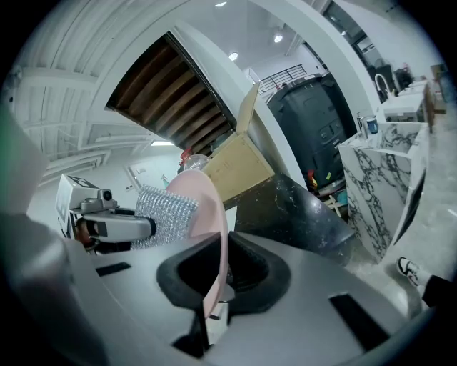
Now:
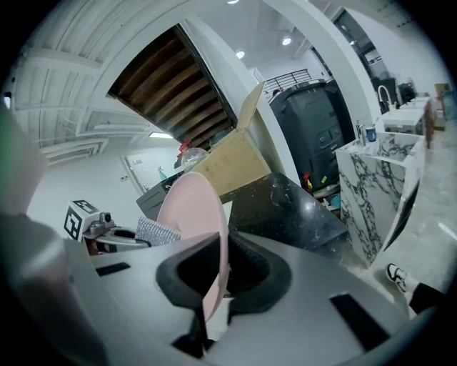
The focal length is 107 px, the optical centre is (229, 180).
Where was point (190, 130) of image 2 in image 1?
[190, 136]
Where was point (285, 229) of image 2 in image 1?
[292, 234]
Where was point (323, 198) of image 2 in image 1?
[329, 195]
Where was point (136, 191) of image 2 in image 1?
hidden
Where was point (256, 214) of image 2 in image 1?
[261, 220]
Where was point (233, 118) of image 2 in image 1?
[232, 120]
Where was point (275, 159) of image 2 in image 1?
[277, 159]
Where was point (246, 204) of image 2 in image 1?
[251, 209]
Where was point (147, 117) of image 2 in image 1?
[147, 126]
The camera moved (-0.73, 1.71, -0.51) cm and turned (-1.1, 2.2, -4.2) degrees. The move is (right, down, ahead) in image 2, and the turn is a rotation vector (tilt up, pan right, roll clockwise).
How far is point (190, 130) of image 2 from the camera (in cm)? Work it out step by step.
In image 1: (190, 136)
Lens distortion: small
Corrected for the turn = (190, 136) rotated by (1.1, -2.2, 4.2) degrees = (188, 130)
Disparity in x = 188 − 190 = -2 px, too small to triangulate
Depth by eye ≈ 226.0 cm
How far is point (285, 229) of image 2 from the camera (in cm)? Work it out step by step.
In image 1: (292, 234)
Lens distortion: too large to triangulate
Depth by eye ≈ 23.3 cm
